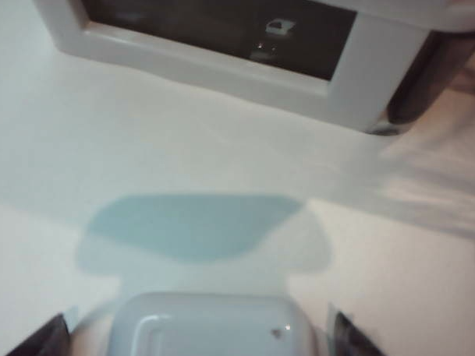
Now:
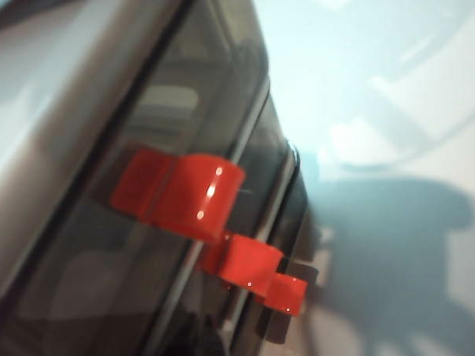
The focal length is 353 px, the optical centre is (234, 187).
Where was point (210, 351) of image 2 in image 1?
on the gripper
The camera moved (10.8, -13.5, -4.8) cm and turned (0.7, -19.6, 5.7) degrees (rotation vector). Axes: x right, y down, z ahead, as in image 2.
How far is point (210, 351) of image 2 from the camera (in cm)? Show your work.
Same point in image 1: it moves with the camera, so can't triangulate
Estimated depth ≈ 8.1 cm
